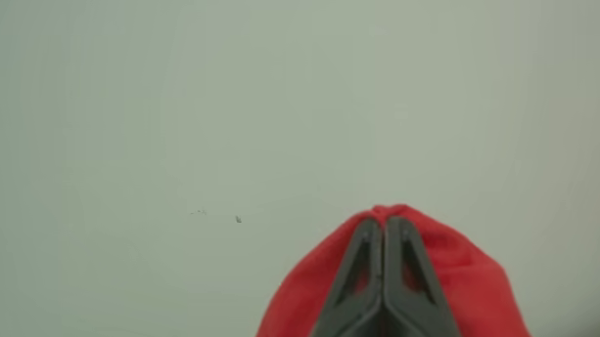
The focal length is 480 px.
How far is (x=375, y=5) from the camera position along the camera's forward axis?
43.1 centimetres

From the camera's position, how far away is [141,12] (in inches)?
14.86

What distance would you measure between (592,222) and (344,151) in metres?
0.387

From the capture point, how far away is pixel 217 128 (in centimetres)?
41.4

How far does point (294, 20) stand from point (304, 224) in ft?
0.605

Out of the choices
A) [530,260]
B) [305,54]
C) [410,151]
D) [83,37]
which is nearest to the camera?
[83,37]

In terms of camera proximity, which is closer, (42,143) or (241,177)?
(42,143)

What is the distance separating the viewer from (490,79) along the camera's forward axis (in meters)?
0.488

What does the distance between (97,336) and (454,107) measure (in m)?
0.392

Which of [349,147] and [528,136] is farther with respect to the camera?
[528,136]

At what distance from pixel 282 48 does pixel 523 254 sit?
0.388 meters

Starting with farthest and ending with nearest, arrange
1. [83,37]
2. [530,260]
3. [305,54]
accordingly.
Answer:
[530,260], [305,54], [83,37]

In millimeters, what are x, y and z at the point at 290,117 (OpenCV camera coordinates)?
(-8, -45, 431)

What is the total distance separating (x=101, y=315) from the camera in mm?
421

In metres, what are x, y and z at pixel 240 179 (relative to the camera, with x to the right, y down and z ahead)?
(-0.051, 0.009, 0.430)

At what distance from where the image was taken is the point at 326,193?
0.460 meters

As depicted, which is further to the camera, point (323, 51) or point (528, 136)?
point (528, 136)

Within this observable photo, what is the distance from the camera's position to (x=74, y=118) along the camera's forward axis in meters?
0.382

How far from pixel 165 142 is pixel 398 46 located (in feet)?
0.736

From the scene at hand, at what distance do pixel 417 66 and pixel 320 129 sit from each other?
0.115m

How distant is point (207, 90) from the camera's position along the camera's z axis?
1.329 ft

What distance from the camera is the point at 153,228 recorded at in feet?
1.369

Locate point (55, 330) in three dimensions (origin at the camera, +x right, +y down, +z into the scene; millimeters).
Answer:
(-197, 132, 412)
